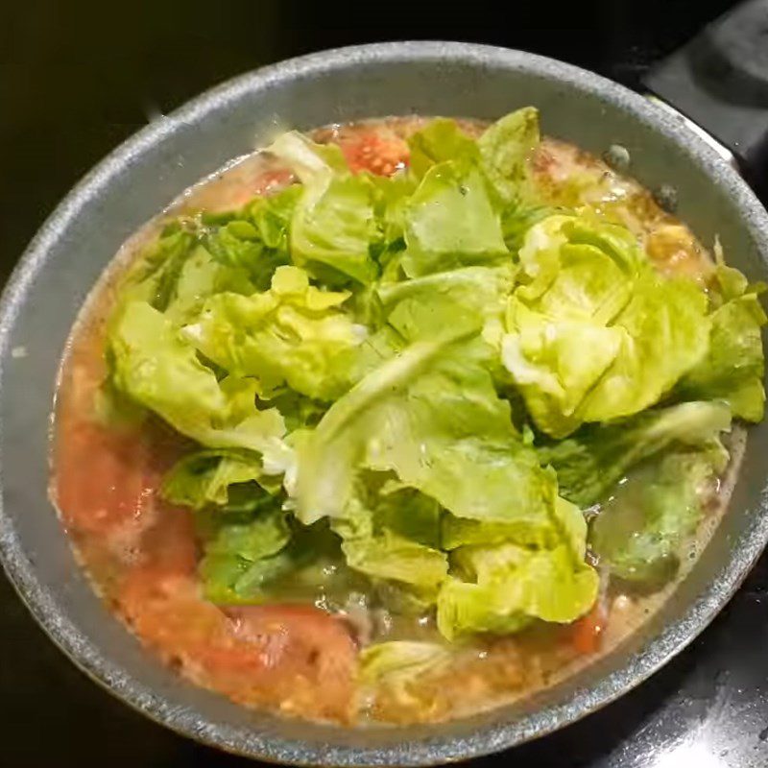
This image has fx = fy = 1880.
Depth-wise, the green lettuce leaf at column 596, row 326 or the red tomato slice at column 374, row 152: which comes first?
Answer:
the green lettuce leaf
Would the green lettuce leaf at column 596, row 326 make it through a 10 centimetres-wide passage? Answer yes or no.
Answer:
yes
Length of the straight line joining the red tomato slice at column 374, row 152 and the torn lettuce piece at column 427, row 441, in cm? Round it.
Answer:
Approximately 16 centimetres.
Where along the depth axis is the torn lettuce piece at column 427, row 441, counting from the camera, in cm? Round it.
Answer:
The camera is 56 centimetres from the torn lettuce piece at column 427, row 441.
